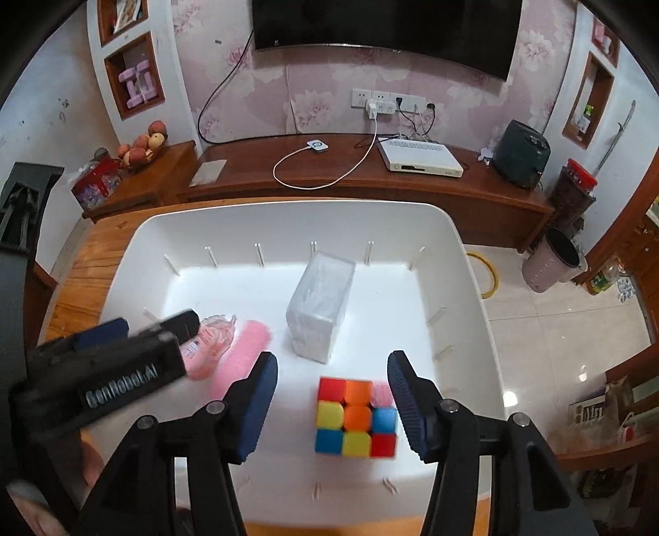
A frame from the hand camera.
Query: Is it more than 0.3m from the camera to the colourful puzzle cube @ (356, 417)? Answer yes or no.
Result: no
Query: Is it more than 0.42m from the camera to the dark wooden TV bench @ (371, 182)? Answer yes or no.
Result: yes
Query: Is it more than 0.1m from the camera to the white bin @ (466, 256)? Answer yes or no.
Result: yes
Query: Is it more than 0.5m from the camera to the white set-top box @ (420, 159)? Answer yes or no.
Result: yes
